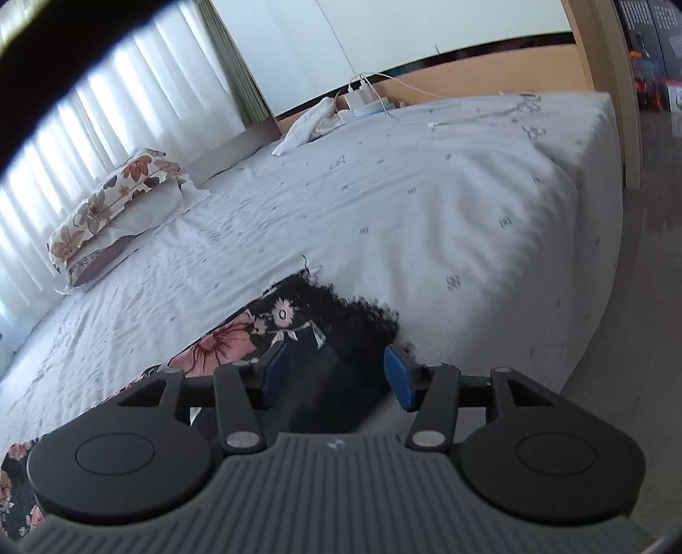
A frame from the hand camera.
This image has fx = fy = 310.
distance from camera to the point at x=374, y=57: 84.7 centimetres
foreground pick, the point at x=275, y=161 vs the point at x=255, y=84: The point at x=275, y=161
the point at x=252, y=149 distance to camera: 173.5 centimetres
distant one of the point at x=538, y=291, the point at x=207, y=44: The point at x=207, y=44
